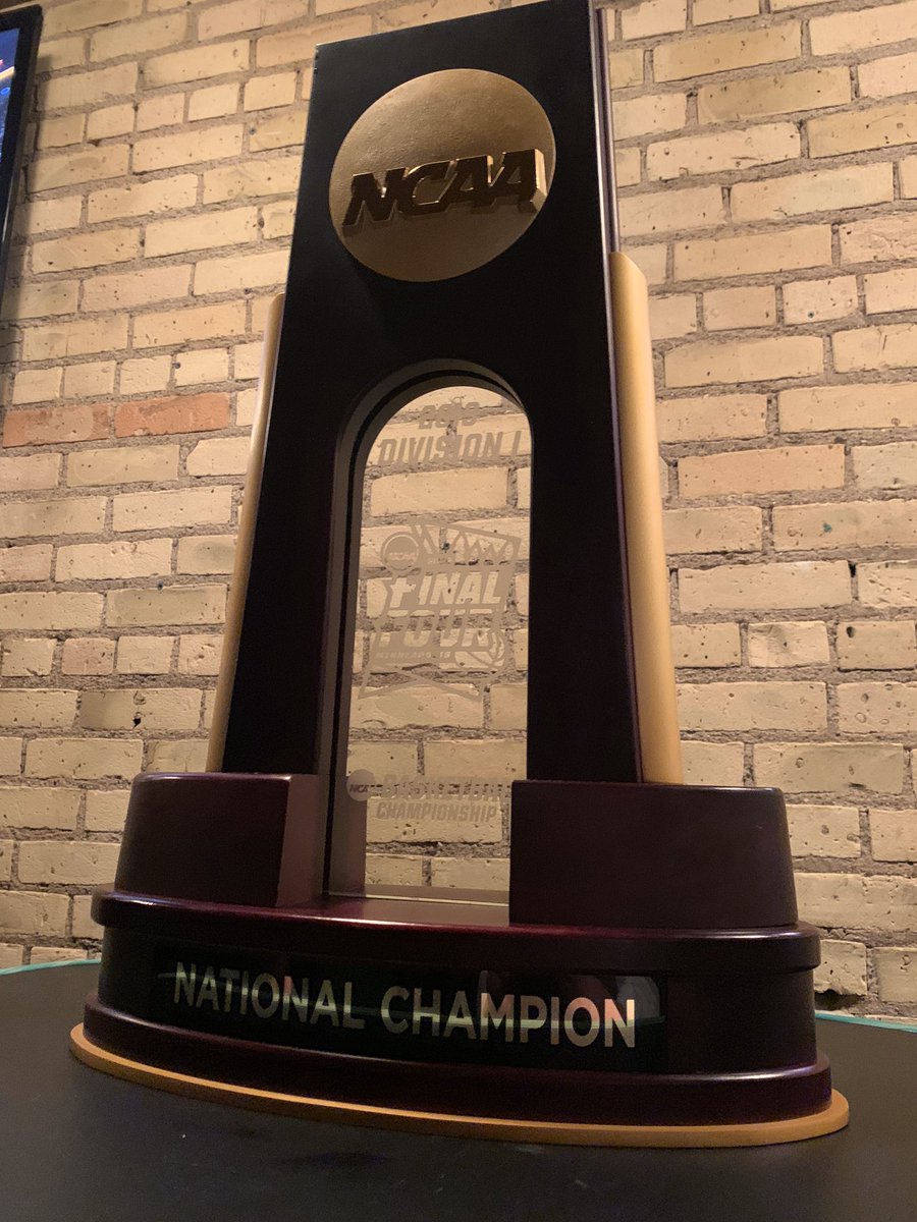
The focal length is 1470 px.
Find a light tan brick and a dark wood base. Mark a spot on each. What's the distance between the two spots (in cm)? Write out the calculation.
Light tan brick: pixel (764, 587), depth ≈ 143.3 cm
Dark wood base: pixel (464, 978), depth ≈ 74.9 cm
Offset in the image plane ≈ 36.3 cm
Depth offset = 143.3 - 74.9 = 68.4 cm
Distance = sqrt(offset in the image plane^2 + depth offset^2) = sqrt(36.3^2 + 68.4^2) = 77.4 cm
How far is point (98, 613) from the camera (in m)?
1.674
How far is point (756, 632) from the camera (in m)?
1.427
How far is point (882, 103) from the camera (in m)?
1.511
